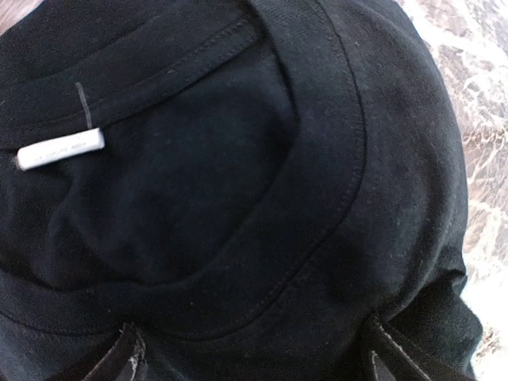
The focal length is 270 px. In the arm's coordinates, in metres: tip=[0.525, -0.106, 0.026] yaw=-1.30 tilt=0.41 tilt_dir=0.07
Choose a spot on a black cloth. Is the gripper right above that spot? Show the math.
Black cloth: at (272, 196)
Where the gripper would land: (253, 335)
Offset right in the picture ≈ 0.007 m
Offset up in the picture ≈ 0.052 m
Picture right, in the arm's axes = (cos(yaw), sin(yaw)) = (cos(-1.30), sin(-1.30)) = (0.267, -0.964)
Picture up, in the arm's axes = (-sin(yaw), cos(yaw)) = (0.964, 0.267)
Move = offset right · picture right + offset up · picture up = 0.007 · (0.267, -0.964) + 0.052 · (0.964, 0.267) = (0.052, 0.007) m
Target = tip + move = (0.525, -0.106) + (0.052, 0.007) = (0.577, -0.099) m
Length of the move = √(0.052² + 0.007²) = 0.052 m
Lined up (within 0.02 m)? 0.052 ≥ 0.02, so no
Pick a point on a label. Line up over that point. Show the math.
Label: at (44, 152)
Where the gripper would land: (253, 335)
Offset right in the picture ≈ -0.075 m
Offset up in the picture ≈ 0.070 m
Picture right, in the arm's axes = (cos(yaw), sin(yaw)) = (cos(-1.30), sin(-1.30)) = (0.267, -0.964)
Picture up, in the arm's axes = (-sin(yaw), cos(yaw)) = (0.964, 0.267)
Move = offset right · picture right + offset up · picture up = -0.075 · (0.267, -0.964) + 0.070 · (0.964, 0.267) = (0.047, 0.091) m
Target = tip + move = (0.525, -0.106) + (0.047, 0.091) = (0.572, -0.015) m
Length of the move = √(0.047² + 0.091²) = 0.102 m
Lined up before the move (within 0.02 m)? 0.102 ≥ 0.02, so no
